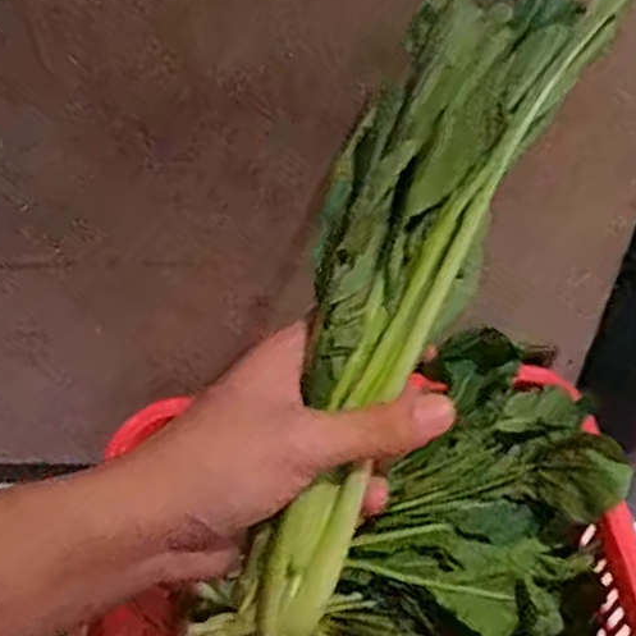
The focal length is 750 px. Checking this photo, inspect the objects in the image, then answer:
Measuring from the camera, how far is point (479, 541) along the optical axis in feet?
2.162

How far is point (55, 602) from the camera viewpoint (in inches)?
11.39

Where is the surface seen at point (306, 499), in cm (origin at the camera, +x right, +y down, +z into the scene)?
(-0.5, 7.5, 31.1)

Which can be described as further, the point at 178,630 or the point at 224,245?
the point at 178,630

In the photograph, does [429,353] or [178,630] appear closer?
[429,353]

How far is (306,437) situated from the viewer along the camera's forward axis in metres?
0.294

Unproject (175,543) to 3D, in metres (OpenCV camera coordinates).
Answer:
(-0.055, 0.087, 0.291)

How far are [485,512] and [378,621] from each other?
14.5 centimetres

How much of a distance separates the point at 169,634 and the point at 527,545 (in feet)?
1.182

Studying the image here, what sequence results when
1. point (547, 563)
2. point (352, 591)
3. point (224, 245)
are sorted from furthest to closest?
point (352, 591) > point (547, 563) > point (224, 245)

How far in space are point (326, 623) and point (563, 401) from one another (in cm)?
30.8

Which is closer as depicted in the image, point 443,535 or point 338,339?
point 338,339

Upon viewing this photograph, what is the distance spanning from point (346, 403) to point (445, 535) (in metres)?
0.403

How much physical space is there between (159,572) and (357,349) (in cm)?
12.0

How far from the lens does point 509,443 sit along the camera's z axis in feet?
2.121

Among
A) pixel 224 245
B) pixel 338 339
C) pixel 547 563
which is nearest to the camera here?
pixel 338 339

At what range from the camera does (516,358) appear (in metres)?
0.672

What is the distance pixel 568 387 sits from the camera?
25.84 inches

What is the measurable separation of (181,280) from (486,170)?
19.3cm

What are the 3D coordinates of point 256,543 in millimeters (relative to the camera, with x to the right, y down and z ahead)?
(-26, 96, 318)

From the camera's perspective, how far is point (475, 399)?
670mm

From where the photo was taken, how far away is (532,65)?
31.0 centimetres

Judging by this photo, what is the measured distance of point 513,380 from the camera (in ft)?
2.184
